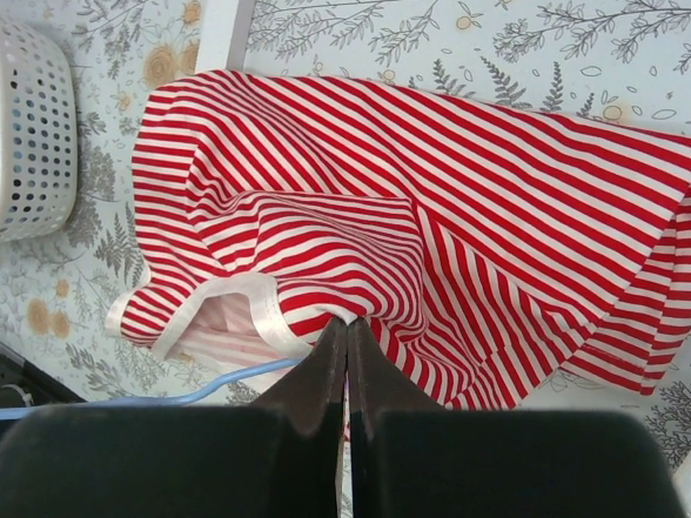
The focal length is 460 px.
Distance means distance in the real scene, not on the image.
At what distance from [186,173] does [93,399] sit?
0.988 feet

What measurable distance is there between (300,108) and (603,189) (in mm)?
196

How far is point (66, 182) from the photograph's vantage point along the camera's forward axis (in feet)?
1.445

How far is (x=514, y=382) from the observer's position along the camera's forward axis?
0.263 m

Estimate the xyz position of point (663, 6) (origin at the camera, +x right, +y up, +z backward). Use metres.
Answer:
(0.170, 0.135, -0.243)

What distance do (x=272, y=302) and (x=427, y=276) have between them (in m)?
0.101

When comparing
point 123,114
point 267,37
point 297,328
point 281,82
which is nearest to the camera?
point 297,328

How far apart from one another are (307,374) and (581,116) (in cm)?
24.4

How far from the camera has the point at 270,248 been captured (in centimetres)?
23.2

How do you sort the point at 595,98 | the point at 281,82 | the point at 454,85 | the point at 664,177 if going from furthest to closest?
1. the point at 281,82
2. the point at 454,85
3. the point at 595,98
4. the point at 664,177

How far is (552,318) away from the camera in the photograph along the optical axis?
0.809 feet

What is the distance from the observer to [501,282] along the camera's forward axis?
0.830ft

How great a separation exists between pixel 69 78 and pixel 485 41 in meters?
0.393

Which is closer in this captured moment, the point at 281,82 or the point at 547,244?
the point at 547,244

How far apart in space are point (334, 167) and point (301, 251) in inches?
3.81

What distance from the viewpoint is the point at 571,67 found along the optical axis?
26.4cm

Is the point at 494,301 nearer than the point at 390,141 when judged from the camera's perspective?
Yes

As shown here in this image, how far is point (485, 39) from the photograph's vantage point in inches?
11.21

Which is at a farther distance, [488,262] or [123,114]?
[123,114]

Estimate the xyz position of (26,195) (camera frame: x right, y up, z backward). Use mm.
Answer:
(-279, 55, -405)

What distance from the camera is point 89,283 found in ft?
1.522

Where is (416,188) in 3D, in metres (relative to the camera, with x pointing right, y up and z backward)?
(0.043, 0.043, -0.280)

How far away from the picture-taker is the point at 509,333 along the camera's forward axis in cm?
25.8
